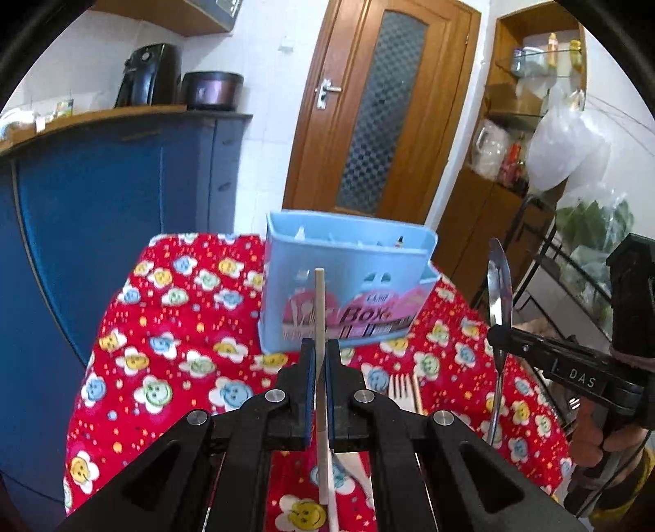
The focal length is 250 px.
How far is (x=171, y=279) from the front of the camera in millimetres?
321

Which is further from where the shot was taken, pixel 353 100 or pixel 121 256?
pixel 353 100

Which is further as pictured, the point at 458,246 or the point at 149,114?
the point at 458,246

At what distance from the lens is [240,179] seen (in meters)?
1.351

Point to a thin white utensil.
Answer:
(320, 303)

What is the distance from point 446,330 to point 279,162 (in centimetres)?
128.0

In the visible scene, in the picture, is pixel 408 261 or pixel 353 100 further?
pixel 353 100

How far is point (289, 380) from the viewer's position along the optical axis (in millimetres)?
85

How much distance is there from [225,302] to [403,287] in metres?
0.217

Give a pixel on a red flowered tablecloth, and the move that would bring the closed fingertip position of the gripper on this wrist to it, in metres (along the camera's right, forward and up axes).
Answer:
(184, 327), offset (-0.161, 0.130, -0.020)

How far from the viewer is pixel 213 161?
0.937 metres

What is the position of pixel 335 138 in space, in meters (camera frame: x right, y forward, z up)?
(0.069, 1.198, 0.760)

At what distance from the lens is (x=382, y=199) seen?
1399mm

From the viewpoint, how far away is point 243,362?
245mm

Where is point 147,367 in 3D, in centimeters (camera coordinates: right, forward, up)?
(-17.5, 19.8, -8.7)

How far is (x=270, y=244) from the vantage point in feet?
0.662

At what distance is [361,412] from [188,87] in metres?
1.308

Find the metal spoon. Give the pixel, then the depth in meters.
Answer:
[500, 282], 0.180 meters

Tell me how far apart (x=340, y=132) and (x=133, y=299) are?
4.164 ft

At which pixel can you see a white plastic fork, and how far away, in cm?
[403, 393], 22.1 cm

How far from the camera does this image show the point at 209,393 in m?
0.192

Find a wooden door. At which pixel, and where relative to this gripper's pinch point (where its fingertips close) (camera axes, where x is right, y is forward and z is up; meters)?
(380, 106), offset (0.312, 0.963, 0.964)

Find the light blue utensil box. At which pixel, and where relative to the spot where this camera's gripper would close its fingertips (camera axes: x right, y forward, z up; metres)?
(347, 282), offset (0.022, 0.092, 0.033)
